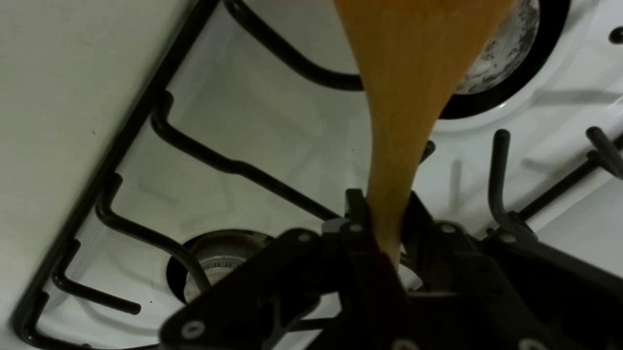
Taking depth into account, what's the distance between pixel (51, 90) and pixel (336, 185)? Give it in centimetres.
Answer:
Pixel (336, 185) lies at a distance from pixel (51, 90) of about 15.4 centimetres.
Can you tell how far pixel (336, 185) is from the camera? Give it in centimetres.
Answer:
Looking through the camera, pixel (336, 185) is about 22.3 centimetres away.
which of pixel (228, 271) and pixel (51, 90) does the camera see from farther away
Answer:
Comparing how far pixel (228, 271) and pixel (51, 90) are from the camera, the farther is pixel (228, 271).
